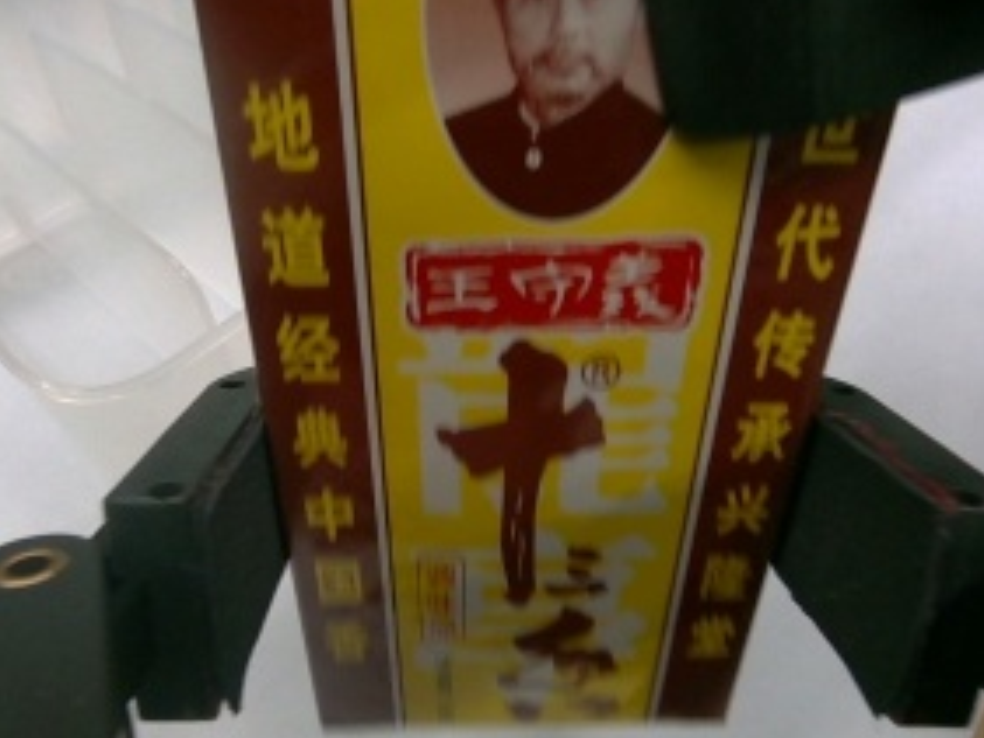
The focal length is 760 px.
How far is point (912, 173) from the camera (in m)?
0.28
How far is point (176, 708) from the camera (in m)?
0.07
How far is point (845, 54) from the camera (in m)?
0.05
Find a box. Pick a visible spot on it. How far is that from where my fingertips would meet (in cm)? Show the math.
Where the fingertips would meet: at (520, 425), depth ≈ 11.4 cm
Box: at (544, 278), depth ≈ 6.8 cm
Ahead = object depth - fingertip depth = 6.8 - 11.4 = -4.6 cm
Right of the fingertips ≈ -0.2 cm
Down from the fingertips ≈ -1.6 cm
Straight-line distance = sqrt(ahead^2 + right^2 + down^2) = sqrt((-4.6)^2 + (-0.2)^2 + (-1.6)^2) = 4.9 cm
